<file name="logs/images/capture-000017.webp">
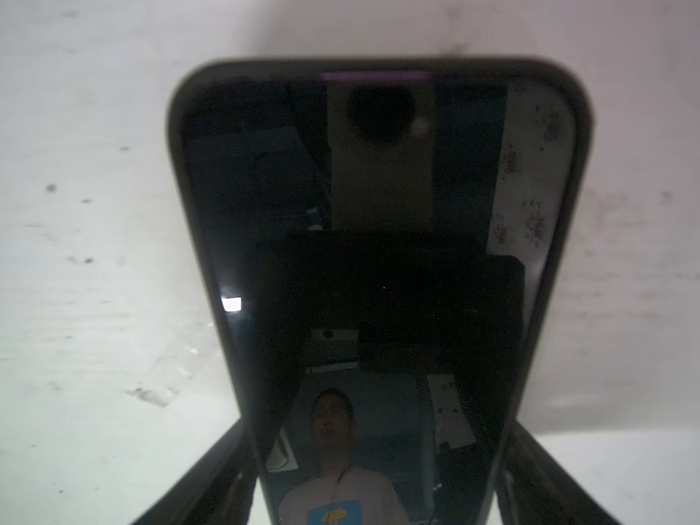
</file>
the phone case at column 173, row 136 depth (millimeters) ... 72
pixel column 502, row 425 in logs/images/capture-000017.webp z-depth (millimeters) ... 80
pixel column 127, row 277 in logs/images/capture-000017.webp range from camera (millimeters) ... 92
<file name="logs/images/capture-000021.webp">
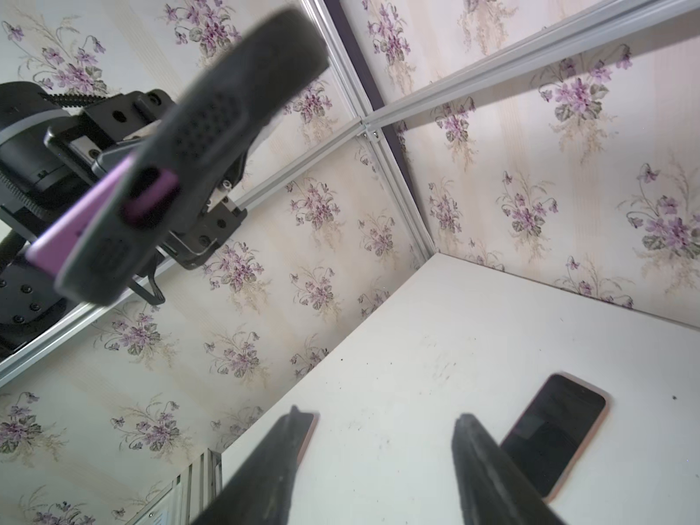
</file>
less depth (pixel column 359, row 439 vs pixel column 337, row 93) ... pixel column 359, row 439
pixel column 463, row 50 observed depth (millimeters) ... 484
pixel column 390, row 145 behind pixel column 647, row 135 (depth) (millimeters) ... 426
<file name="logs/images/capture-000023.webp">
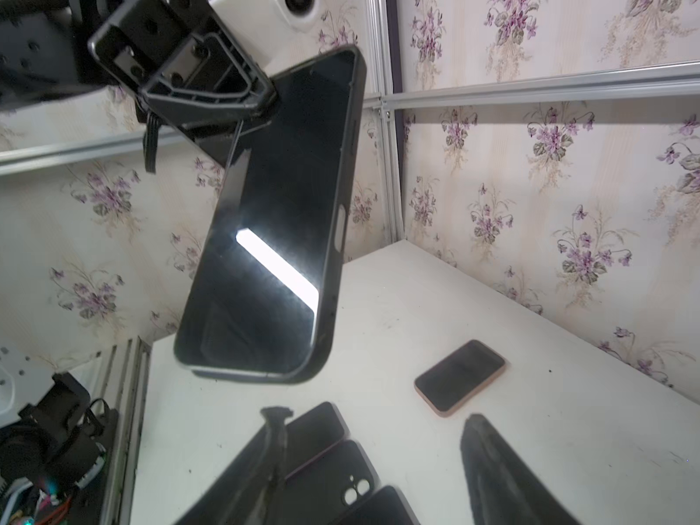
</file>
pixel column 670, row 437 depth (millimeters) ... 346
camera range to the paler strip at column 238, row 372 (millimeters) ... 108
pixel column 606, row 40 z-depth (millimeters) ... 397
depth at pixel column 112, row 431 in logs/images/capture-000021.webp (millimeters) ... 649
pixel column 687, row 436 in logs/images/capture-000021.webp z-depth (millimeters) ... 294
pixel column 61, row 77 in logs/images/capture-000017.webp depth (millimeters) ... 72
